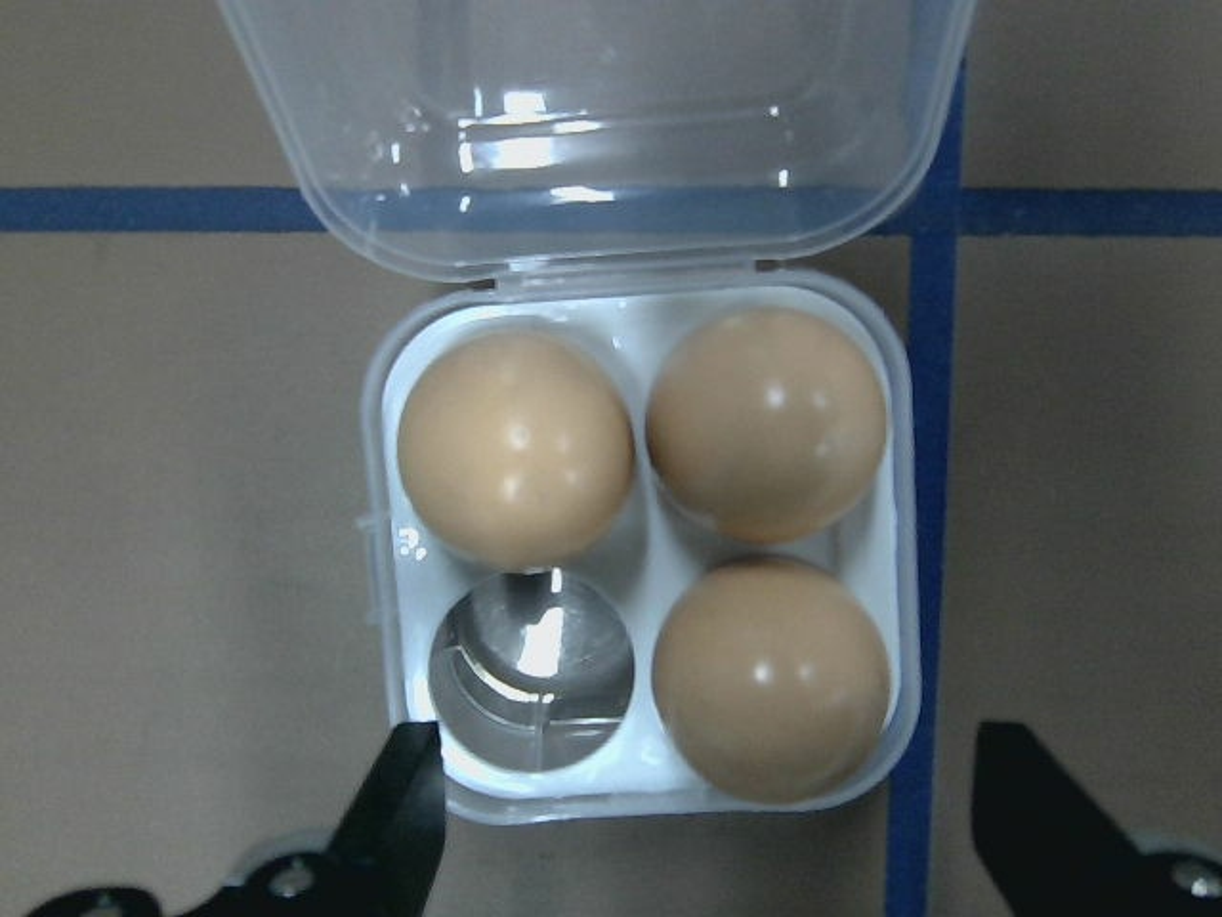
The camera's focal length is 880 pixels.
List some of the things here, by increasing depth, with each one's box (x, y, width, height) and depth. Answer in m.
brown egg: [399, 331, 235, 240]; 0.142 m
brown egg: [647, 308, 241, 236]; 0.143 m
brown egg: [653, 558, 237, 246]; 0.143 m
clear plastic egg container: [363, 271, 557, 552]; 0.186 m

